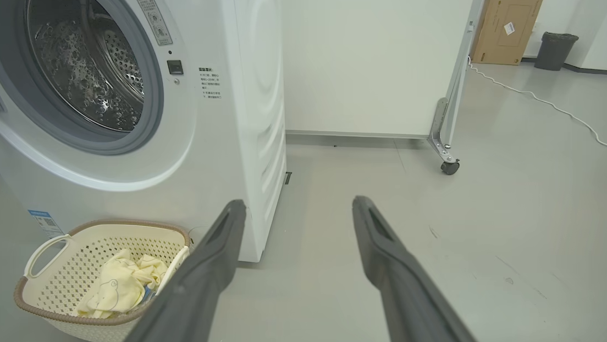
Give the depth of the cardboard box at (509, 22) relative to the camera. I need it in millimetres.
2437 mm.
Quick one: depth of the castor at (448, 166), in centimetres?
99.8 cm.
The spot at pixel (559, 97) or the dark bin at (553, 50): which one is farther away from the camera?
The dark bin at (553, 50).
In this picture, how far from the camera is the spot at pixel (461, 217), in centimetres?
82.1 cm.
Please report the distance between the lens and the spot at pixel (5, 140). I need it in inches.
20.4 in.
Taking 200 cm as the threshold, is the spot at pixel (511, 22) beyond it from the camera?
Yep.
